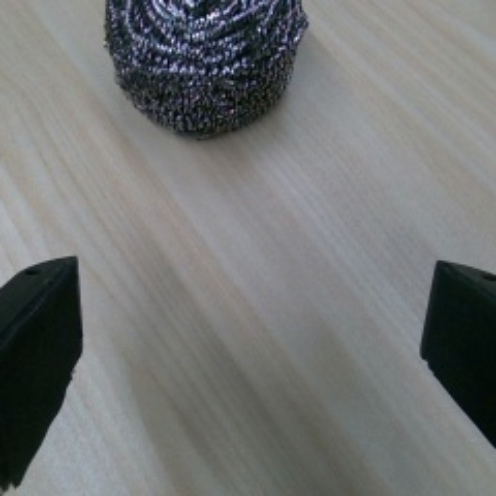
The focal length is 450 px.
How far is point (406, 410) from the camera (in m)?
0.13
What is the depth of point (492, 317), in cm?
7.6
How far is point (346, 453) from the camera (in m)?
0.13
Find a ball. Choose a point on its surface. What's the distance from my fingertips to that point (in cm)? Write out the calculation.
Where the fingertips would meet: at (243, 282), depth ≈ 11.2 cm
Ball: at (205, 54), depth ≈ 11.7 cm
Forward = object depth - fingertip depth = 11.7 - 11.2 = 0.5 cm
Right of the fingertips ≈ -0.9 cm
Down from the fingertips ≈ -5.9 cm
Distance = √(forward² + right² + down²) = √(0.5² + (-0.9)² + (-5.9)²) = 6.0 cm
